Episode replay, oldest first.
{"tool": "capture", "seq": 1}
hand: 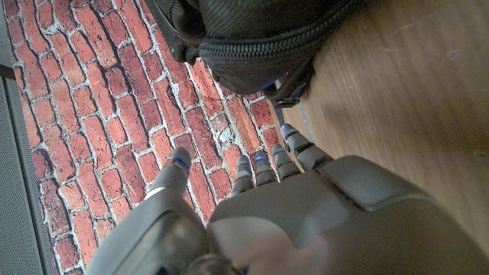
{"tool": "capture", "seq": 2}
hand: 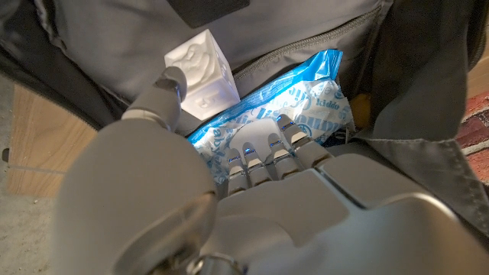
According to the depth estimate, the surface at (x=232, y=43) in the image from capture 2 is 173 millimetres from the camera.
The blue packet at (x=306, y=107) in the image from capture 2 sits 228 millimetres from the camera.
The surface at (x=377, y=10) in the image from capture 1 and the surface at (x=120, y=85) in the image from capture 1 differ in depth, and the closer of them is the surface at (x=377, y=10) in the image from capture 1.
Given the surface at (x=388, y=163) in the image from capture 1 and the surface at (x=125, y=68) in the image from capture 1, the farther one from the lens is the surface at (x=125, y=68) in the image from capture 1.
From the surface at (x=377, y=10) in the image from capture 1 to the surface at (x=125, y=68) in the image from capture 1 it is 692 millimetres.
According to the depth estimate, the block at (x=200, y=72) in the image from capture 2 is 150 millimetres from the camera.
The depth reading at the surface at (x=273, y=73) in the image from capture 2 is 210 millimetres.
